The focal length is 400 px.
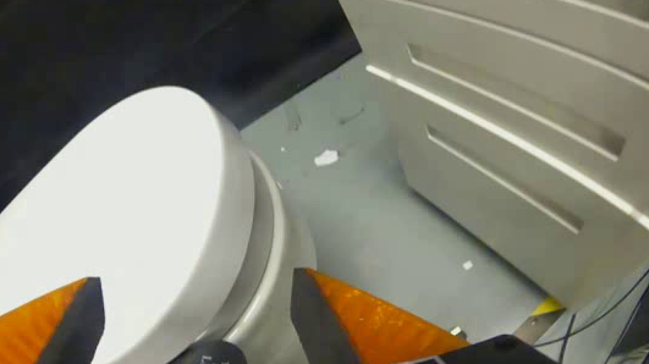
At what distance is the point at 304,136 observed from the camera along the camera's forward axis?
3.113 feet

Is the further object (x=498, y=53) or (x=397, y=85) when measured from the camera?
(x=397, y=85)

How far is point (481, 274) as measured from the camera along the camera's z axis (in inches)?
24.56

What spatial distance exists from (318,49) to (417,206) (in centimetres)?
66.7

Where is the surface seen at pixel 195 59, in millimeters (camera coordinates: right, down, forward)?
(-329, -368, 958)

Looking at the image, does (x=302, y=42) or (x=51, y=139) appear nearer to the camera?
(x=51, y=139)

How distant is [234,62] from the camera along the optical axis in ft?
3.395

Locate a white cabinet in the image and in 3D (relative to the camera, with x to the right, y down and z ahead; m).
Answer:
(525, 50), at (0.146, -0.091, 0.237)

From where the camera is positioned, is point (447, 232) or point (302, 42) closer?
point (447, 232)

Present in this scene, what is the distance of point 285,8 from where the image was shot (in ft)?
3.227

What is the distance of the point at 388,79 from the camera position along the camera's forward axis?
45.4cm

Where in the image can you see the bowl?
(272, 282)

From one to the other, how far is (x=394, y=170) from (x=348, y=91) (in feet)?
0.978

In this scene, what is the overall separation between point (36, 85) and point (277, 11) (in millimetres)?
676

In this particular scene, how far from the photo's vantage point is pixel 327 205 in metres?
0.818

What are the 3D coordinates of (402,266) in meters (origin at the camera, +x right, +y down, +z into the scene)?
(0.146, 0.172, 0.694)

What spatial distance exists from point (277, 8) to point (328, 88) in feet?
0.928

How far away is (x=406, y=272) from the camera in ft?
2.252

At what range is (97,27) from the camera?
29.26 inches
